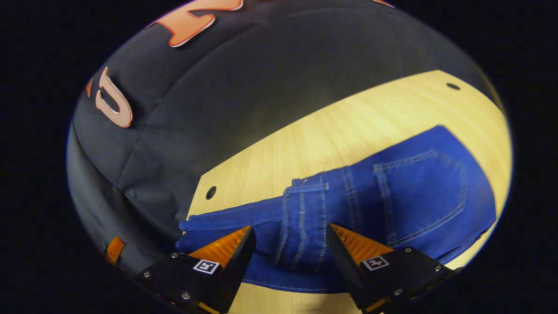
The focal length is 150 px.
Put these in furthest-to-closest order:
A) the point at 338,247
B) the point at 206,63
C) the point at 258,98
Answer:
the point at 258,98 > the point at 206,63 > the point at 338,247

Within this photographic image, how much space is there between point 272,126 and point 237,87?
0.161 metres

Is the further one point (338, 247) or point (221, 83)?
point (221, 83)

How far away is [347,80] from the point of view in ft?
0.995

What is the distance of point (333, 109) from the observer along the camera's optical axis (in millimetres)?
348

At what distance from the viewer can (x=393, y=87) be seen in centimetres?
26.7

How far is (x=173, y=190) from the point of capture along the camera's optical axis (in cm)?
50.8

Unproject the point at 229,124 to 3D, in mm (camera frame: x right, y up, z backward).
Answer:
(-139, 102, -395)

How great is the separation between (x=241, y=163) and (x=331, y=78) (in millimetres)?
368

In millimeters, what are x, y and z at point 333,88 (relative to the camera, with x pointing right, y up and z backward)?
(135, 197, -325)

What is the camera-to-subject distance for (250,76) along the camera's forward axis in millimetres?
287

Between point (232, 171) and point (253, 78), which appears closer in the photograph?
point (253, 78)

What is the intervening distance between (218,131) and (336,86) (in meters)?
0.353

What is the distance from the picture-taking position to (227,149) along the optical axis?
18.87 inches

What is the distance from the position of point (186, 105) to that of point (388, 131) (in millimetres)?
462

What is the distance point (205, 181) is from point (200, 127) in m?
0.262

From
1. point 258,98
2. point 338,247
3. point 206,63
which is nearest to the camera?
point 338,247

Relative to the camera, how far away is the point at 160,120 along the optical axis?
0.330 m

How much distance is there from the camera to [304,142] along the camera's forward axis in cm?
34.6

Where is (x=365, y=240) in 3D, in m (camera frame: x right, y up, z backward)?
(0.067, -0.073, -0.085)

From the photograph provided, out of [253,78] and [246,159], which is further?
[246,159]

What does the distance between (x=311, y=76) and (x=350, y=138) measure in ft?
0.610

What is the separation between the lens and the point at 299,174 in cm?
29.2
